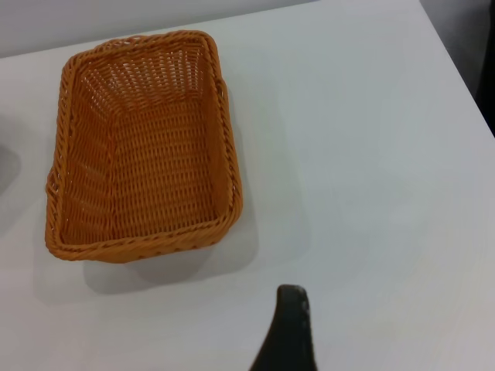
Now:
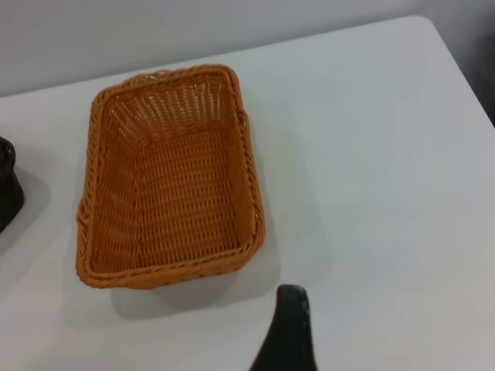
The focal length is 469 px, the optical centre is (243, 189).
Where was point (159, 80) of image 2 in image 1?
[134, 46]
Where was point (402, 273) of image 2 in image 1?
[380, 246]
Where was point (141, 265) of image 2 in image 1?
[115, 237]
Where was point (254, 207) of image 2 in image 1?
[231, 179]
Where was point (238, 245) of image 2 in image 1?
[215, 217]
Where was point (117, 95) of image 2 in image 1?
[90, 61]
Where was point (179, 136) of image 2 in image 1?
[156, 106]
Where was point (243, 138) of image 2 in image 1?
[221, 108]
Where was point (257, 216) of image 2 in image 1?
[234, 187]
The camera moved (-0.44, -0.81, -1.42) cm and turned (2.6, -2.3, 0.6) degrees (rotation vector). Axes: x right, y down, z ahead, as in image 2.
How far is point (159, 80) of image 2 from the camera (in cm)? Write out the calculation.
In image 1: (134, 46)
Lens distortion: small
With the camera's turn undone = (134, 46) rotated by (-2.6, 2.3, -0.6) degrees = (154, 71)
Disparity in y = 71 − 80 = -9 px, too small to triangulate
Estimated depth ≈ 64.2 cm
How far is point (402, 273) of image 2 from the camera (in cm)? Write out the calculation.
In image 1: (380, 246)
Lens distortion: small
With the camera's turn undone = (380, 246) rotated by (-2.6, 2.3, -0.6) degrees = (402, 267)
Disparity in y = 267 − 273 = -6 px, too small to triangulate
Estimated depth ≈ 51.5 cm
